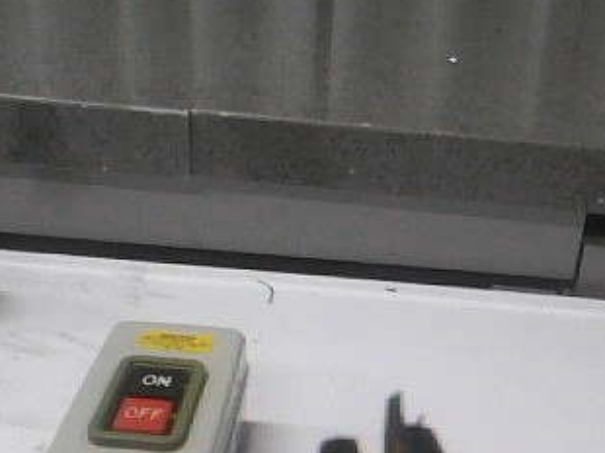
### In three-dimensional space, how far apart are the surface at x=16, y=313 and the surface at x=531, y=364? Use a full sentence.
The segment joining the surface at x=16, y=313 and the surface at x=531, y=364 has a length of 264 mm.

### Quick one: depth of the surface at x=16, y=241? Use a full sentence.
The range from the camera to the surface at x=16, y=241 is 575 mm.

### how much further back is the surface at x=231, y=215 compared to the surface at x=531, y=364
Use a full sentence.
With the surface at x=531, y=364 set to zero depth, the surface at x=231, y=215 sits at 75 mm.

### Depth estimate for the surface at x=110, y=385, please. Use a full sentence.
From the lens, the surface at x=110, y=385 is about 355 mm away.

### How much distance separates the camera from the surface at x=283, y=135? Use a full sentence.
The depth of the surface at x=283, y=135 is 517 mm.

